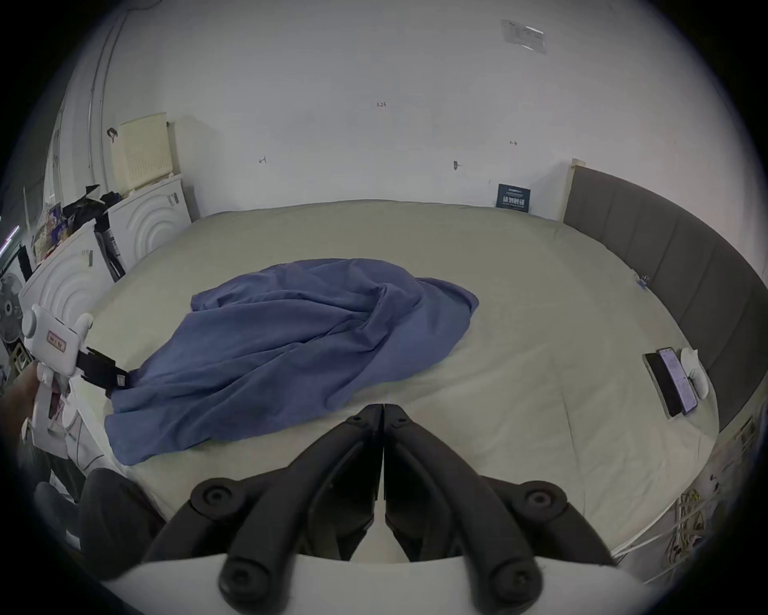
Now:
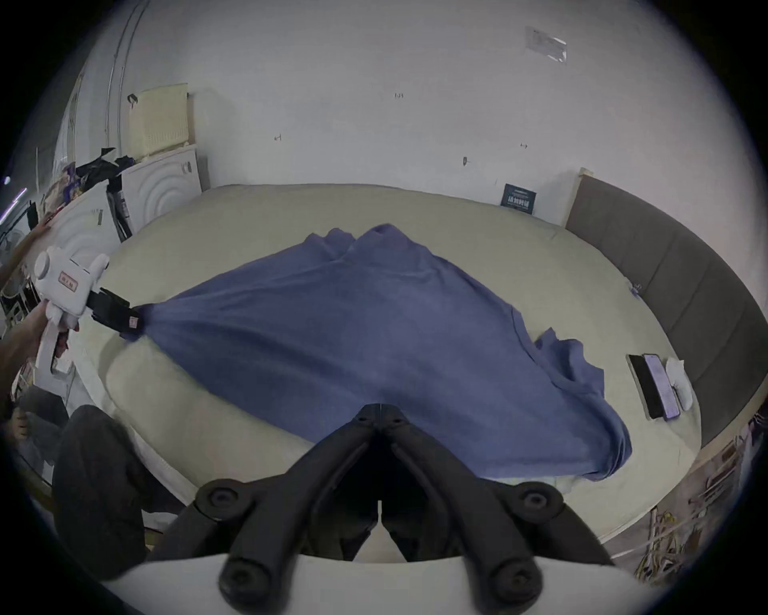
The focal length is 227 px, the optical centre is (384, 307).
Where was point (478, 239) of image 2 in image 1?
[481, 249]
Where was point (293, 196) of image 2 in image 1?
[284, 220]
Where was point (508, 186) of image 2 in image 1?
[501, 186]
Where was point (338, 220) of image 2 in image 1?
[333, 244]
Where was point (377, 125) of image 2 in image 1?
[362, 137]
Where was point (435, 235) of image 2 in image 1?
[436, 251]
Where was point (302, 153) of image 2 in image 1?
[289, 174]
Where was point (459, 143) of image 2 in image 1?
[447, 148]
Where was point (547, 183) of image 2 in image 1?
[541, 178]
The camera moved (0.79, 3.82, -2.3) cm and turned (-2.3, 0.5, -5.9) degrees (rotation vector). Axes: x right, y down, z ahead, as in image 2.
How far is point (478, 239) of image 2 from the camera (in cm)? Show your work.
Same point in image 1: (481, 249)
Lens distortion: too large to triangulate
Estimated depth ≈ 55.3 cm
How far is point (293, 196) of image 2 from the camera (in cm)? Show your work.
Same point in image 1: (284, 220)
Lens distortion: too large to triangulate
Estimated depth ≈ 81.0 cm
